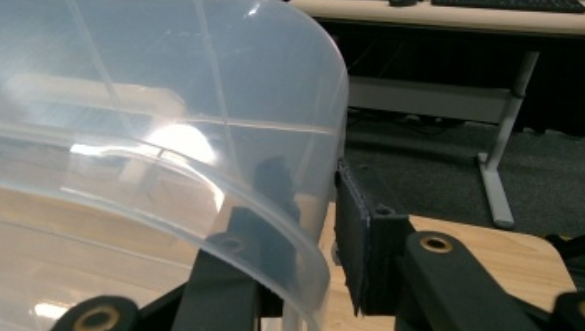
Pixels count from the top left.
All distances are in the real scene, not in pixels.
Q1. How far are the point at [427, 140] and the point at [509, 223] from each other? No need to be exact.
A1. ~0.7 m

Q2. which is nearer, the point at [499, 228] or the point at [427, 140]
A2. the point at [499, 228]

Q3. Depth order question: does the point at [432, 225] come after the point at [472, 22] going away from the camera?
A3. no

